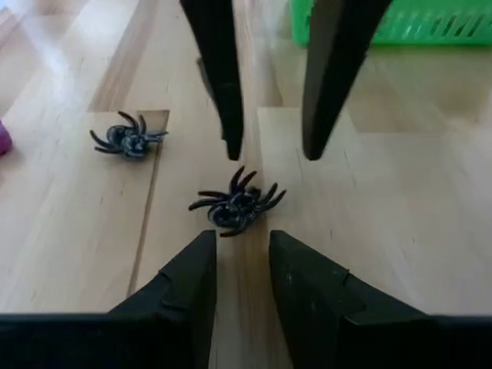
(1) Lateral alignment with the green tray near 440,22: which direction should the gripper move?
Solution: right
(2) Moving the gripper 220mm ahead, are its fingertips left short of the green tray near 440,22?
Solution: no
